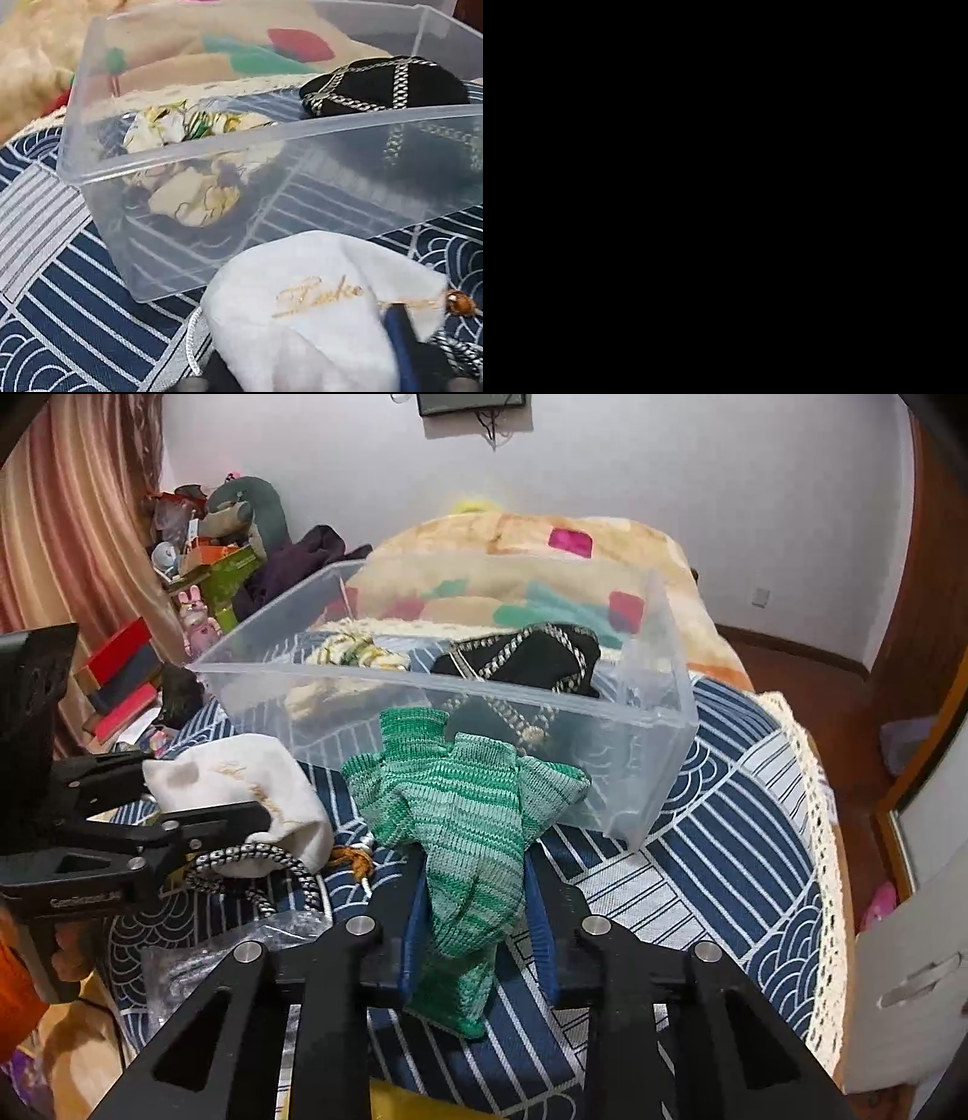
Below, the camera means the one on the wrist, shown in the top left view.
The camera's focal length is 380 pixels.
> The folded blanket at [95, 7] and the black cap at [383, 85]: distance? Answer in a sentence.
As the crow flies, the folded blanket at [95, 7] to the black cap at [383, 85] is 58.2 cm.
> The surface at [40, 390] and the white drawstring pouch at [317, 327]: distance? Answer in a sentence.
As the crow flies, the surface at [40, 390] to the white drawstring pouch at [317, 327] is 11.3 cm.
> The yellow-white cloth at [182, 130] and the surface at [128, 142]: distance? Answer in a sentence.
As the crow flies, the yellow-white cloth at [182, 130] to the surface at [128, 142] is 3.0 cm.
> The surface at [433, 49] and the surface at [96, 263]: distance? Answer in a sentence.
As the crow flies, the surface at [433, 49] to the surface at [96, 263] is 27.9 cm.
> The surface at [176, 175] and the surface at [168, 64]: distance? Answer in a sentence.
As the crow flies, the surface at [176, 175] to the surface at [168, 64] is 16.3 cm.
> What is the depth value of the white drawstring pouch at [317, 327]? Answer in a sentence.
The white drawstring pouch at [317, 327] sits 9.2 cm from the camera.
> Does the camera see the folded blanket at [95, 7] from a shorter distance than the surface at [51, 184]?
No
